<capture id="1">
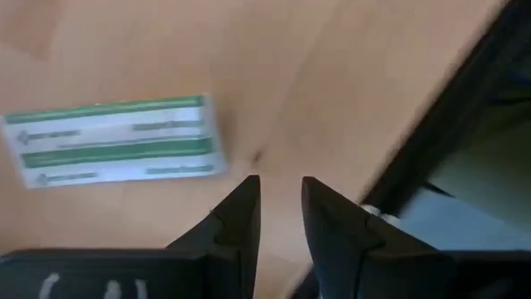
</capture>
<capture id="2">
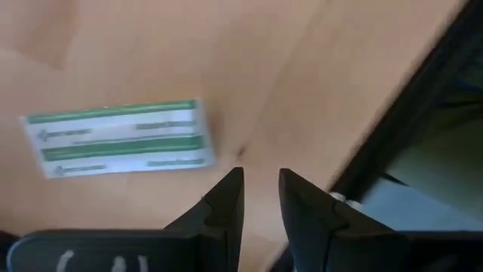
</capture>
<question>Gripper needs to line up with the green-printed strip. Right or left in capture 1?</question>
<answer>left</answer>
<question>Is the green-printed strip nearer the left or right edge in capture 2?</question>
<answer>left</answer>
